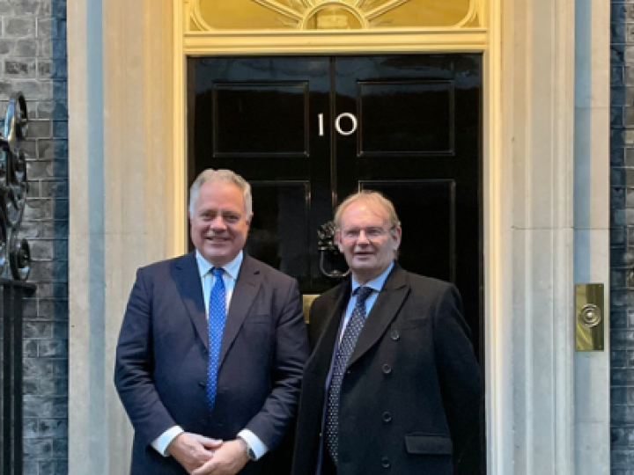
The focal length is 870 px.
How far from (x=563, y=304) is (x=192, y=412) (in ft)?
6.05

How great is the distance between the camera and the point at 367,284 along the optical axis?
3.21 metres

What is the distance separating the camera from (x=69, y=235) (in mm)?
4171

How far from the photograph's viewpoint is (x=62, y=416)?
425cm

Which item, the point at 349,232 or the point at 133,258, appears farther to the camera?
the point at 133,258

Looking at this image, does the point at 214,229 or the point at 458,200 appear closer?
the point at 214,229

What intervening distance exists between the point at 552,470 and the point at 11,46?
3.29m

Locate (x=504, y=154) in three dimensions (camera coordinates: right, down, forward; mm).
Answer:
(917, -408, 4272)

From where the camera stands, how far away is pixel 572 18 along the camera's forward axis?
4.03 meters

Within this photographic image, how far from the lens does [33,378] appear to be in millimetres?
4236

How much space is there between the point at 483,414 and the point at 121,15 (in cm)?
269

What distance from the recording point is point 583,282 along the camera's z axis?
4.04m

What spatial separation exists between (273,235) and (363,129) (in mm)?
741

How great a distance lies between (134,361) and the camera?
3.16 meters

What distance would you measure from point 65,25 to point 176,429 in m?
2.24

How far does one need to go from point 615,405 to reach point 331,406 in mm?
1737

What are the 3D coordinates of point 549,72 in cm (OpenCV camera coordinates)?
(108, -77, 405)

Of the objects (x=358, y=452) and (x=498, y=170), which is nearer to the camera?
(x=358, y=452)

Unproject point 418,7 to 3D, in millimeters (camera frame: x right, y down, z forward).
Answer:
(548, -1241, 4703)

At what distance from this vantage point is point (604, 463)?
4.03 meters

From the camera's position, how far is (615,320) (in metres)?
4.14
